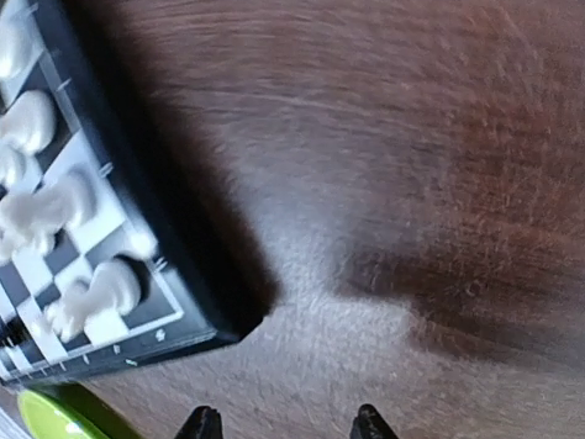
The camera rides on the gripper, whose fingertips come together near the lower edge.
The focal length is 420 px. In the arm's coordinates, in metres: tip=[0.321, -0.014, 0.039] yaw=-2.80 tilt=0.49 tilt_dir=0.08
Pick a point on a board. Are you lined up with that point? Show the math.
Board: pixel (199, 307)
Spot straight below the gripper: (334, 353)
Gap right in the image ≈ -0.035 m
Gap up in the image ≈ 0.018 m
Image right, in the arm's axes = (cos(yaw), sin(yaw)) = (cos(-2.80), sin(-2.80)) = (-0.942, -0.335)
Image up, in the arm's axes = (-sin(yaw), cos(yaw)) = (0.335, -0.942)
Move = gap right · image right + gap up · image up = -0.035 · (-0.942, -0.335) + 0.018 · (0.335, -0.942) = (0.039, -0.005) m
Target = tip + move = (0.321, -0.014) + (0.039, -0.005) = (0.360, -0.019) m
Length of the move = √(0.039² + (-0.005)²) = 0.039 m
Lined up (within 0.02 m)? 0.039 ≥ 0.02, so no
